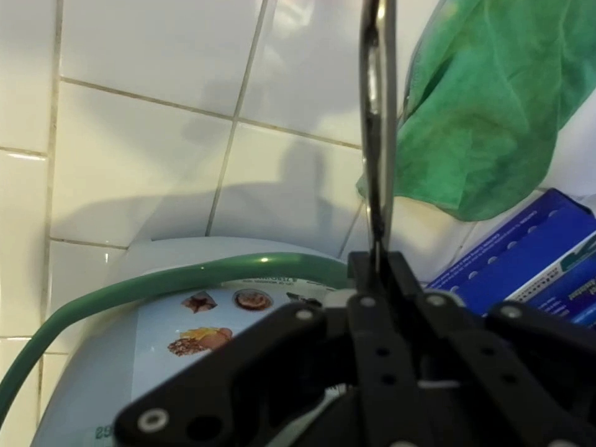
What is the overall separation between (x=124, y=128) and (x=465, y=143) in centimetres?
23.4

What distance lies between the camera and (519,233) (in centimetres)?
38.3

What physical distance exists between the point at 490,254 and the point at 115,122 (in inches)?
12.24

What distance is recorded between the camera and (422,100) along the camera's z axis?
0.31 metres

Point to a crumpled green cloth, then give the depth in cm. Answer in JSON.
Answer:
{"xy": [481, 124], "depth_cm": 32.5}

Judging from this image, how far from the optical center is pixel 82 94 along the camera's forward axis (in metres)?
0.27

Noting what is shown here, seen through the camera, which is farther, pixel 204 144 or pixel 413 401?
pixel 204 144

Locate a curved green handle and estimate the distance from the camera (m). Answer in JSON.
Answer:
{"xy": [245, 269], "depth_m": 0.249}

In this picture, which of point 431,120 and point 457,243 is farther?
point 457,243

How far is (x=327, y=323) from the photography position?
0.12 metres

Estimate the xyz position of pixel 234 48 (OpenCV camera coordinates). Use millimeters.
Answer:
(-37, -104, 272)

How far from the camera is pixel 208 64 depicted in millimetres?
273

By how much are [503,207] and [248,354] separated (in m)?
0.34

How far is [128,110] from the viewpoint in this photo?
0.907 ft

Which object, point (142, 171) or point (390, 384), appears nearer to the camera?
point (390, 384)

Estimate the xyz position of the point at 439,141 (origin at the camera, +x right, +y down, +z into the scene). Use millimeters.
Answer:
(100, -58, 323)

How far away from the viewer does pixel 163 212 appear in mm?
320

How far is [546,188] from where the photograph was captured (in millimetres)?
392

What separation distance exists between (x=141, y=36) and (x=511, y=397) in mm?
255

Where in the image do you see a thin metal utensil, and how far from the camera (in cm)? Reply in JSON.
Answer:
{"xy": [387, 124], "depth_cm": 14.4}
